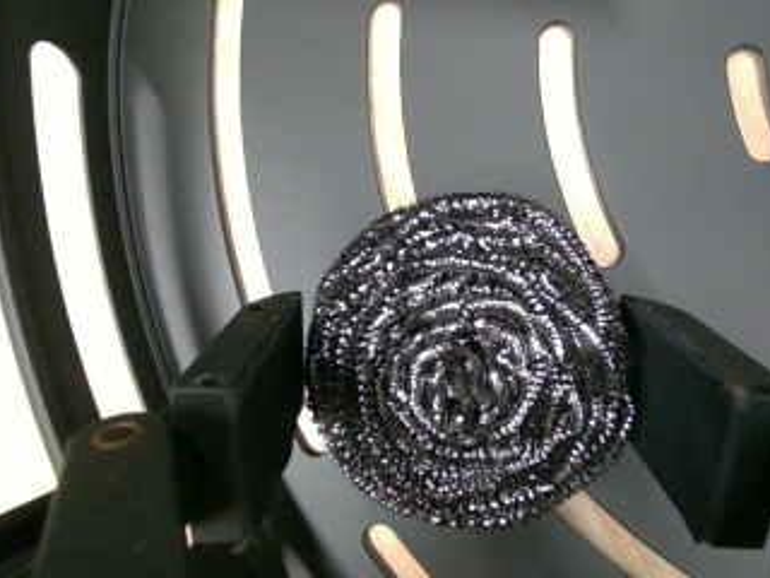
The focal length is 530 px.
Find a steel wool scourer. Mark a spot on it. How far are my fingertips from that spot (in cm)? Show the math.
Where the fingertips would meet: pixel (447, 319), depth ~ 11.2 cm
Steel wool scourer: pixel (468, 360), depth ~ 7.1 cm
Ahead = object depth - fingertip depth = 7.1 - 11.2 = -4.1 cm
Right of the fingertips ~ 0.0 cm
Down from the fingertips ~ 0.3 cm
Straight-line distance = sqrt(ahead**2 + right**2 + down**2) = sqrt((-4.1)**2 + 0.0**2 + 0.3**2) = 4.1 cm
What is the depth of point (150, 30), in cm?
13.2
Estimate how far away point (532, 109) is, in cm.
12.2
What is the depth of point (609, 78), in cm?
11.9
